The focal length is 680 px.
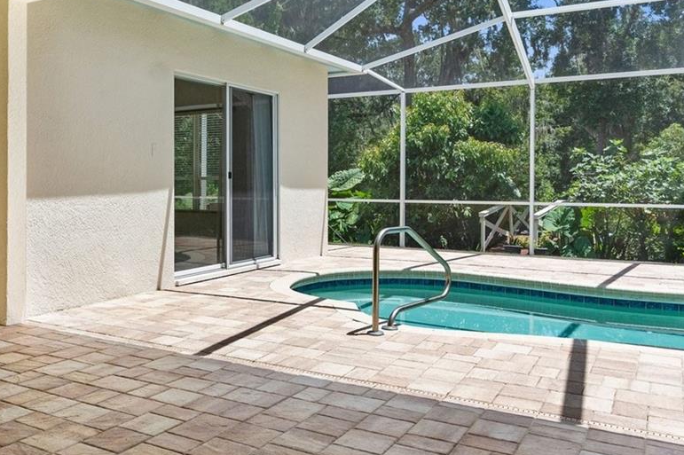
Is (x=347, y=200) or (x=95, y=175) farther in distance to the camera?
(x=347, y=200)

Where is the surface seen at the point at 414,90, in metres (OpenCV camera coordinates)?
(1.01, -2.03, 10.25)

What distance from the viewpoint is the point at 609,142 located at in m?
12.0

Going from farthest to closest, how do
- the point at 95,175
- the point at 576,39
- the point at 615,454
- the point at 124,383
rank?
the point at 576,39 > the point at 95,175 > the point at 124,383 > the point at 615,454

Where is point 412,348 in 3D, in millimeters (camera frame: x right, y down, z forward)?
(427, 774, 4615)

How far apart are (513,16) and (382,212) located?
5.06 meters

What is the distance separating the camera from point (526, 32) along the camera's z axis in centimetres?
1009

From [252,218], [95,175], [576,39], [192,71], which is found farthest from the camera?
[576,39]

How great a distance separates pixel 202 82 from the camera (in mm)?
6962

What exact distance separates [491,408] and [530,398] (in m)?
0.28

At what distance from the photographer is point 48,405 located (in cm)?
318

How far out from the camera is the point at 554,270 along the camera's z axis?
8481mm

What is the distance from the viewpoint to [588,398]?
3715 millimetres

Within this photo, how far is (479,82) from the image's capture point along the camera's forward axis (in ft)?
32.0

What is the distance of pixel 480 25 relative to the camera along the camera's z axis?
811 centimetres

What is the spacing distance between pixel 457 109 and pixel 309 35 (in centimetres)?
490

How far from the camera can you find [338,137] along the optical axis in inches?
498

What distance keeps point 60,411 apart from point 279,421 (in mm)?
1035

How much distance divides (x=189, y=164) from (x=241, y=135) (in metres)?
0.97

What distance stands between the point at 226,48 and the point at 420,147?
5809 millimetres

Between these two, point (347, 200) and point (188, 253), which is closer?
point (188, 253)

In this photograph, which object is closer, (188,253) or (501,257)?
(188,253)

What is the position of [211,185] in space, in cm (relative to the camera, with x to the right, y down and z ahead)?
(-141, -45, 711)
